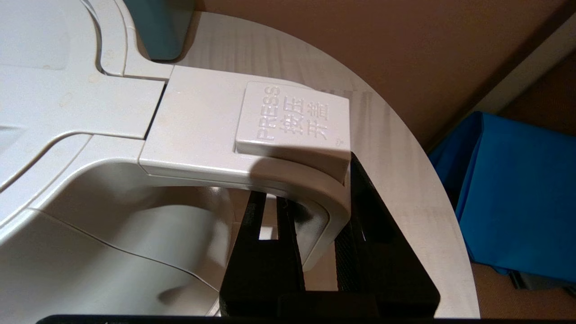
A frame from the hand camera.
Please determine how far apart the spot at (421,201) and the spot at (462,136) are. (in inches) Return JSON.
=> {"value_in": 12.0}
Which is at a greater distance from the camera, the spot at (421,201) or the spot at (550,151)? Return JSON.
=> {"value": "spot at (550,151)"}
How far is it from the spot at (517,239) over to the spot at (550,151)? (in inches) Return JSON.
=> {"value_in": 5.6}
Which is nearer to the camera, would you say: the spot at (508,54) or the spot at (462,136)? Return JSON.
=> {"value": "spot at (508,54)"}
Of the spot at (554,34) and the spot at (517,239), which has the smaller depth? Return JSON.
=> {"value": "spot at (554,34)"}
Tell me the distance between the camera and the spot at (358,64). (in inches) Return JSON.
=> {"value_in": 17.6}
